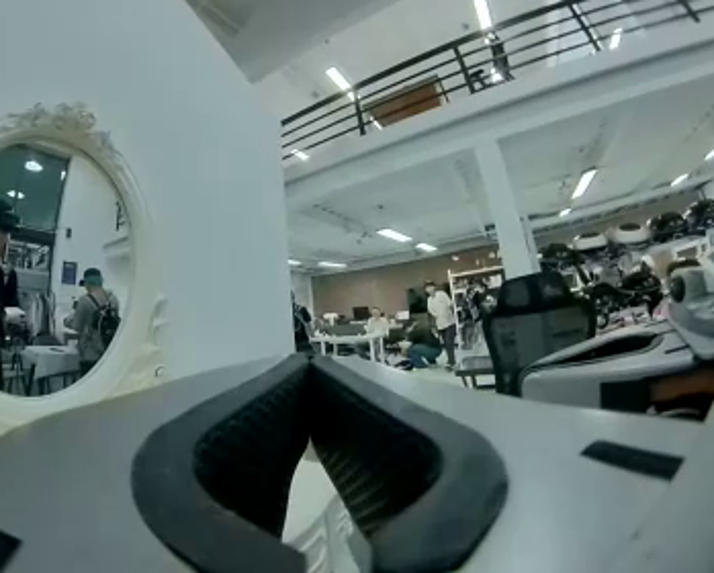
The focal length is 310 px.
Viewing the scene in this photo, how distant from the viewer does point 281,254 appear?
1.21m

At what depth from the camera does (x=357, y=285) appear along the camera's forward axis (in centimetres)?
589.0

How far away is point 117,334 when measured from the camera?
59.2 centimetres

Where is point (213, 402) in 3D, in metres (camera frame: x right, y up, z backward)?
(-0.037, -0.033, -0.079)

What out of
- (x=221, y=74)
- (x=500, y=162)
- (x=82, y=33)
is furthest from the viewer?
(x=500, y=162)

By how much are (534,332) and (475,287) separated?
5.11 metres

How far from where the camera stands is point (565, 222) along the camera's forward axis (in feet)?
15.09

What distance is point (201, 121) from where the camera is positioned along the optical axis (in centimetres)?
84.0

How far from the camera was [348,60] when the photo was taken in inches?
166.34

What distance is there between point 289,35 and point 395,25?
5.665ft

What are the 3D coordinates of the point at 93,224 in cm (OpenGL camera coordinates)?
(-60.6, 11.7, -54.7)

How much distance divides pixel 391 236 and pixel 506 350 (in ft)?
12.86

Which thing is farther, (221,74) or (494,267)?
(494,267)

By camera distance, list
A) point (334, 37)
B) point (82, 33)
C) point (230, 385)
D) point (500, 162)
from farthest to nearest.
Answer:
1. point (334, 37)
2. point (500, 162)
3. point (82, 33)
4. point (230, 385)

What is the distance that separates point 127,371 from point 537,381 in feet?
2.42

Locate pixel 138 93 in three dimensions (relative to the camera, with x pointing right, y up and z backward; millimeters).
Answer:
(-604, 521, -608)

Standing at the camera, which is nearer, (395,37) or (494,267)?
(395,37)

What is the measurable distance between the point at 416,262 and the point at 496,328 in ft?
15.77

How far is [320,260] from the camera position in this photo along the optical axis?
525.1 cm

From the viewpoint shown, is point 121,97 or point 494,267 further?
point 494,267

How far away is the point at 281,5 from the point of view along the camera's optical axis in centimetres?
327.8

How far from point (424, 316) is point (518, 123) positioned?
4.03m

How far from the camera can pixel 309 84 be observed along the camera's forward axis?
4639 millimetres
